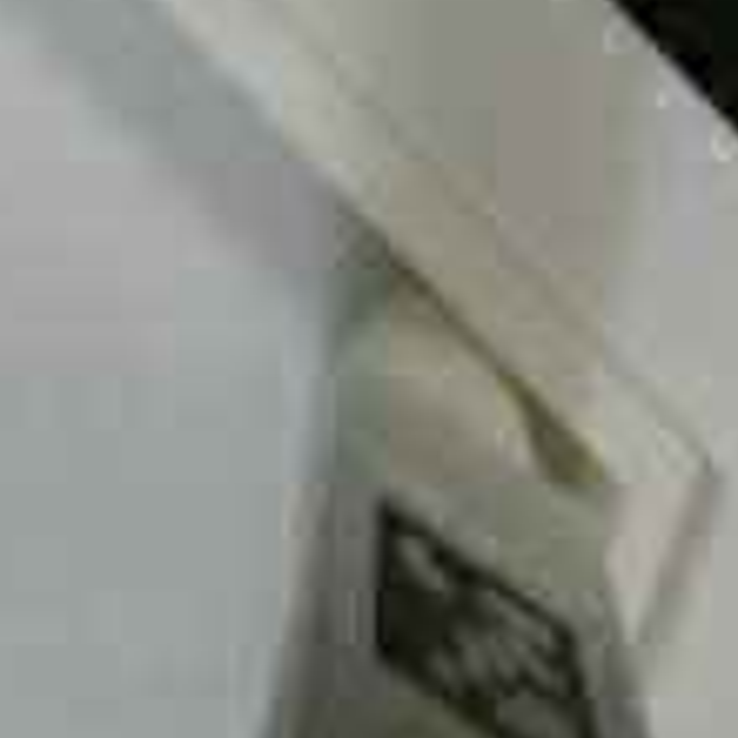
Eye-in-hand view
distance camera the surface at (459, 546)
10.1 centimeters
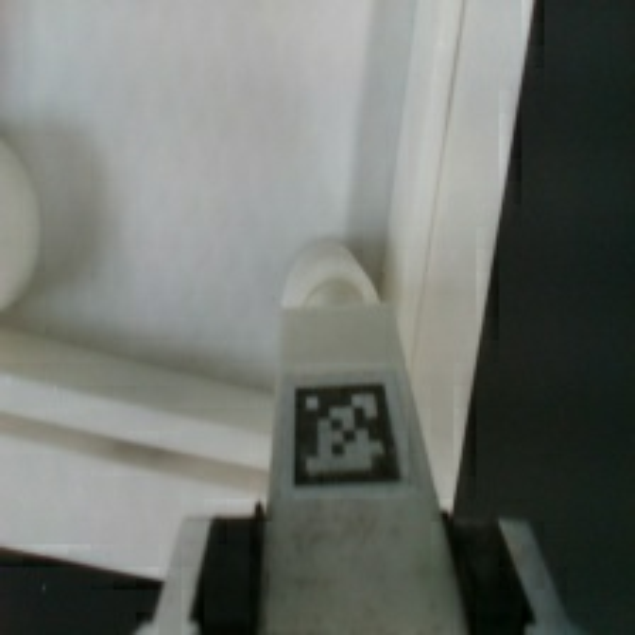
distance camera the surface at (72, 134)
14.6 centimeters
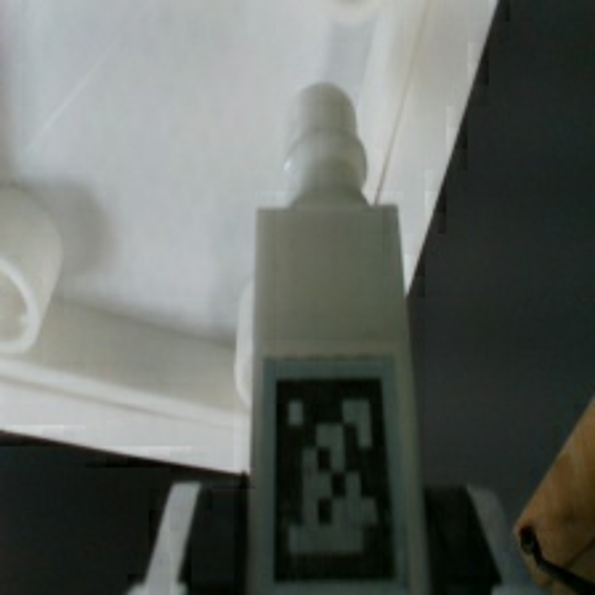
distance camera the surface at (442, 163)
15.0 centimeters
